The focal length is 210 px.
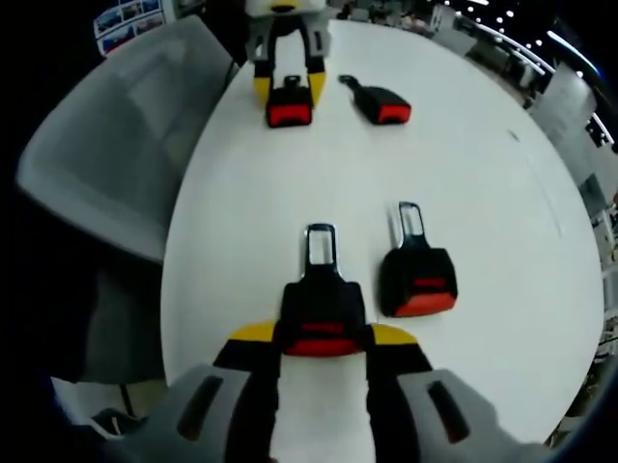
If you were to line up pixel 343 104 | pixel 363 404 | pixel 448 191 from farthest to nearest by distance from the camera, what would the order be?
pixel 343 104 → pixel 448 191 → pixel 363 404

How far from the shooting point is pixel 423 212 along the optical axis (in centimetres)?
16.2

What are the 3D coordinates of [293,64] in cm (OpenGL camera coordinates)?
(-4.5, 35.2, -30.5)

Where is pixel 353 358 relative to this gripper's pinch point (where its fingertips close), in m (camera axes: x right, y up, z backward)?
(0.022, -0.019, 0.009)

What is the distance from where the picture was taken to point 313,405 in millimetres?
103

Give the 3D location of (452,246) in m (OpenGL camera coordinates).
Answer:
(0.119, -0.009, -0.149)

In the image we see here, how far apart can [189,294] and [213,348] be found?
0.149 ft

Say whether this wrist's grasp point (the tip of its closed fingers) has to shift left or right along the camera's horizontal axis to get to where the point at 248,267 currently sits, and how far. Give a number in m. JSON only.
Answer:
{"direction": "left", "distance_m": 0.052}

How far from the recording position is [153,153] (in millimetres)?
159

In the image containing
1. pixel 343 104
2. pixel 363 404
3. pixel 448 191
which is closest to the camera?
pixel 363 404

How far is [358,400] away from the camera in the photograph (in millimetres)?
103

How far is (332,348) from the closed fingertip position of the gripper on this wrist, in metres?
0.025

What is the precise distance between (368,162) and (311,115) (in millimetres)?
84

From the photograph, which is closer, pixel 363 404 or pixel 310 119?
pixel 363 404

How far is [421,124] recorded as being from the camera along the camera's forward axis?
0.218 metres

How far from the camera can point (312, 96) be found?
0.201 m

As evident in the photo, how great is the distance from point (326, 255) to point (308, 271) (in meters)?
0.020

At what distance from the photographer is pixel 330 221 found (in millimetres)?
157

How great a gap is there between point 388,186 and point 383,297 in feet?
0.325

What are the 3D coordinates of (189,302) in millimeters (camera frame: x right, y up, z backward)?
(-96, -51, -130)

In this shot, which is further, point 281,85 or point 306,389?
point 281,85

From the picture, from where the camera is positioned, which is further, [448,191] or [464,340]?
[448,191]

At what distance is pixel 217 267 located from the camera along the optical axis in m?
0.141

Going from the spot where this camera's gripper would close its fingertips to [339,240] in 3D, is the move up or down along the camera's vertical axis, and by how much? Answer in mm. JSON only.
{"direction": "up", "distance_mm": 59}

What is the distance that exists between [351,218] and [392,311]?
77mm

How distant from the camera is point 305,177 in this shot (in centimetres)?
17.5

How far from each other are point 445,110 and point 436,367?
0.369 meters
